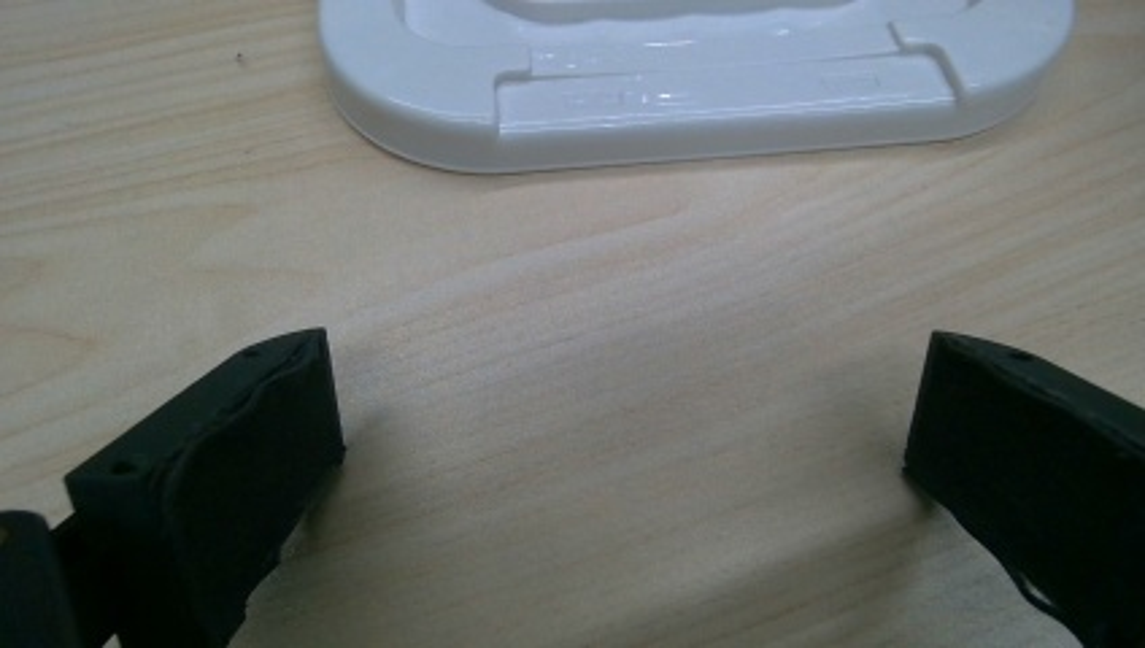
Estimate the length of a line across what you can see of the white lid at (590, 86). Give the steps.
True span ≈ 14.5 cm
Edge pixels: (333, 86), (1032, 86)
Span in pixels = 1032 − 333 = 699 px
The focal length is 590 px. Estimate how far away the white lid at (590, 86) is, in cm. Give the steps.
Distance from the camera = focal length × true span / span in pixels = 590 × 14.5 / 699 = 12.2 cm
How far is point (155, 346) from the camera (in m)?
0.106
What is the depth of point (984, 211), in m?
0.119
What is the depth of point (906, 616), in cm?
8.6
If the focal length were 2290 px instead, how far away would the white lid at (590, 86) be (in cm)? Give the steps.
Distance from the camera = focal length × true span / span in pixels = 2290 × 14.5 / 699 = 47.5 cm
